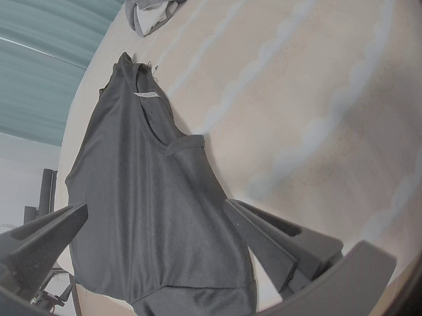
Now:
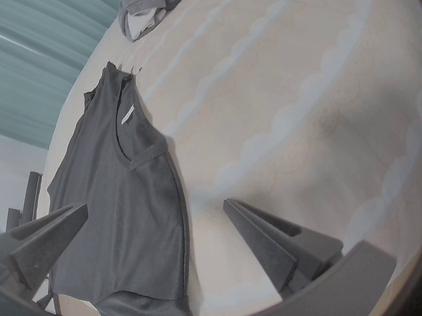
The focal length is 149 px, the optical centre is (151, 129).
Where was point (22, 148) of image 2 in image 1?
[35, 146]
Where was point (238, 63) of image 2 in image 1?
[267, 68]
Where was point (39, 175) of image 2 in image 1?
[54, 172]
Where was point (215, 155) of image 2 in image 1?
[246, 165]
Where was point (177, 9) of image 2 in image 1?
[191, 1]
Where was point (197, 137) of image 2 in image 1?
[227, 145]
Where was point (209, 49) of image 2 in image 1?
[233, 50]
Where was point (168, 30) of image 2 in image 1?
[183, 26]
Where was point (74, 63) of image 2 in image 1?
[80, 60]
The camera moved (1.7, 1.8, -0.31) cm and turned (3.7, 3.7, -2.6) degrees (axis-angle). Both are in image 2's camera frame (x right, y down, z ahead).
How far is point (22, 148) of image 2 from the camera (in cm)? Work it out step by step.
Match in image 1: (35, 146)
Lens distortion: too large to triangulate
Estimated depth ≈ 199.7 cm
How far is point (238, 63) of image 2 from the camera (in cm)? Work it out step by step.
Match in image 1: (267, 68)
Lens distortion: too large to triangulate
Estimated depth ≈ 11.6 cm
